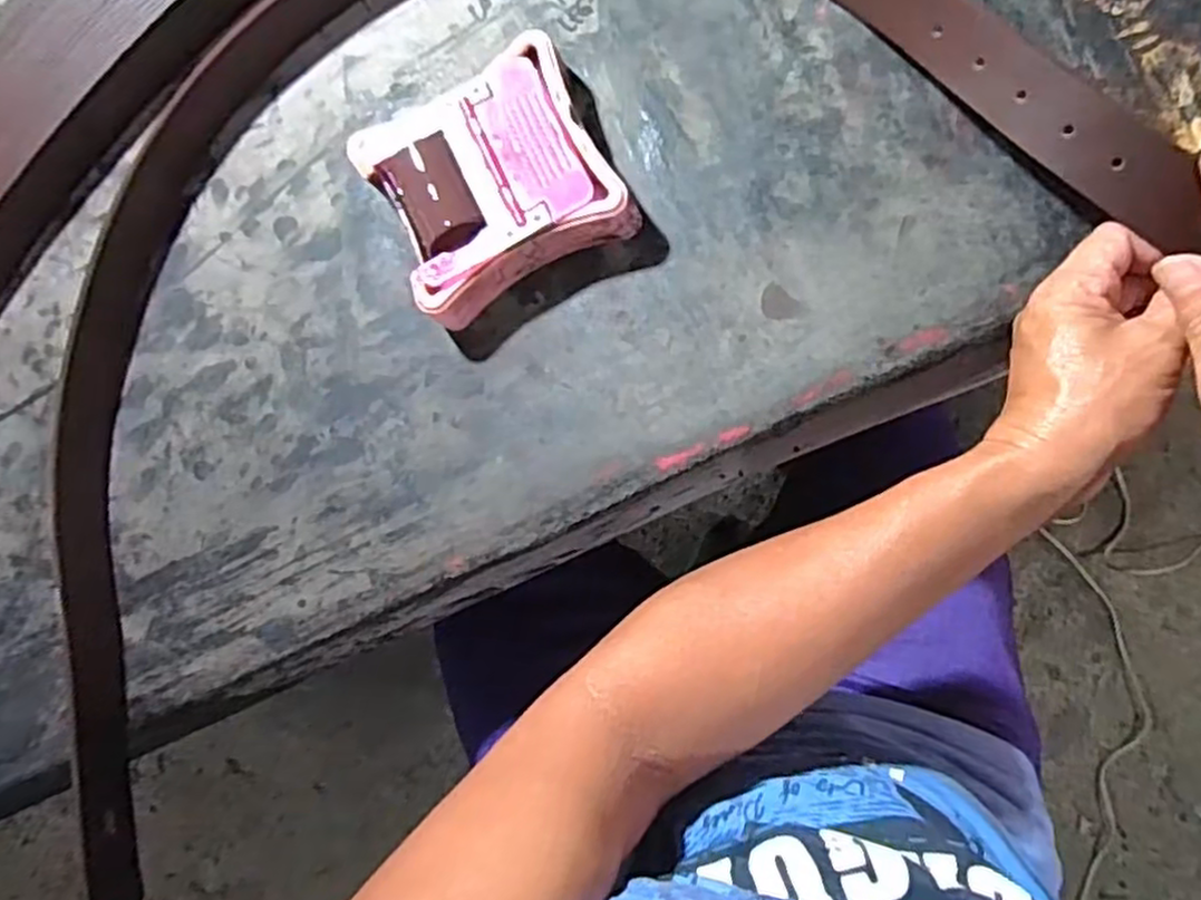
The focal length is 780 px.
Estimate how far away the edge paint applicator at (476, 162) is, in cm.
40.2
